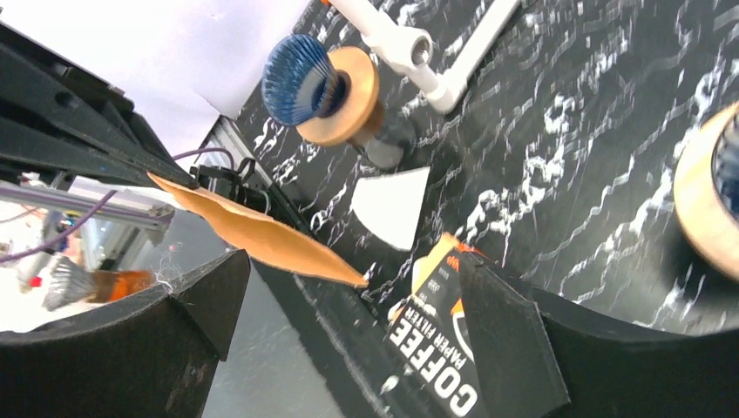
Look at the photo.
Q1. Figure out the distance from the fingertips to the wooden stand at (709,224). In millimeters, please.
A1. Around 215 mm.

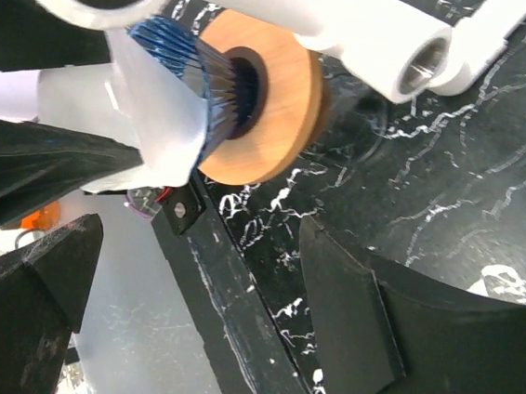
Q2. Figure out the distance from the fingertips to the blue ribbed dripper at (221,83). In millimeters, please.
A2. Around 99 mm.

